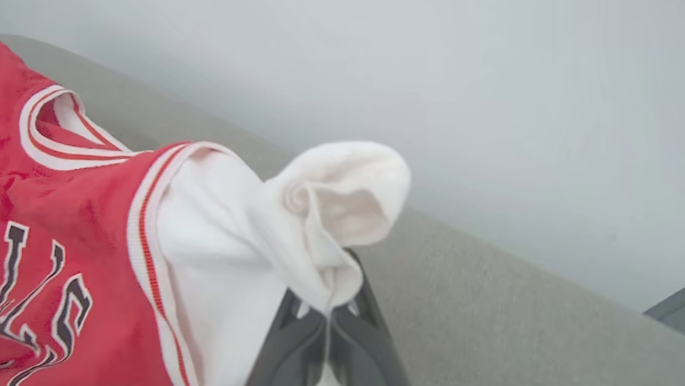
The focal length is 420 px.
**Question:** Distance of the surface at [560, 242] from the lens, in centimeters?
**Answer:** 56.2

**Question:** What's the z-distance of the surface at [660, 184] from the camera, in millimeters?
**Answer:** 454

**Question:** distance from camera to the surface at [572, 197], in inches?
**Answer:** 19.9

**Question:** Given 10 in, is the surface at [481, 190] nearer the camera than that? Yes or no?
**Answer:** No

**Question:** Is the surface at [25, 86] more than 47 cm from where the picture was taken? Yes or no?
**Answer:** No

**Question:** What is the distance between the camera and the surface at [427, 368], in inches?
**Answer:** 12.7

